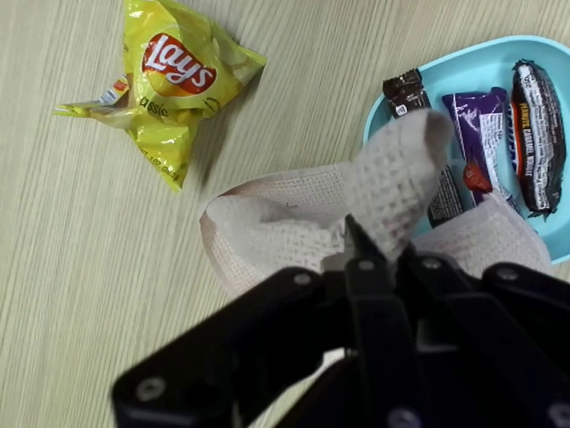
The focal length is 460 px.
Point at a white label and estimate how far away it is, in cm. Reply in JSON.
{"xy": [540, 145], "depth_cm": 36.8}
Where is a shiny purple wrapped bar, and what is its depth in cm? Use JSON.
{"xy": [464, 116], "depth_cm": 37.4}
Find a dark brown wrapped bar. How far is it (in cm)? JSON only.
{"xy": [408, 91], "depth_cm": 37.0}
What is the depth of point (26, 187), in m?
0.473
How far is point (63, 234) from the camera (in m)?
0.473
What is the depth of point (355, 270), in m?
0.126
